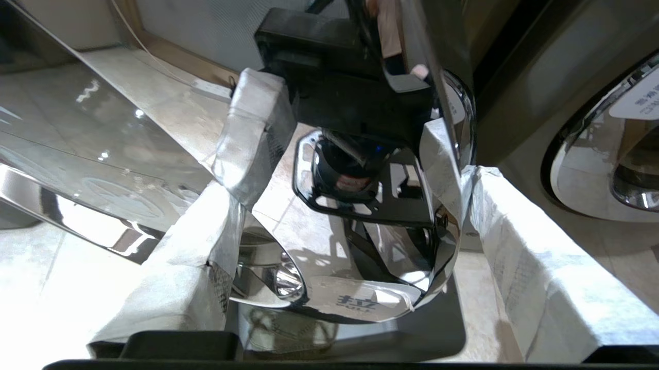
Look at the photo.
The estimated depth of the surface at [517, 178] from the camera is 456 mm.
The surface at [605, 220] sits 509 mm from the camera.
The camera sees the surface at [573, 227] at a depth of 559 mm.
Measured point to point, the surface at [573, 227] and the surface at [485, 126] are 299 mm apart.
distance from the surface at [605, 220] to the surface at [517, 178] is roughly 185 mm
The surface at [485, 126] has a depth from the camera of 410 mm.
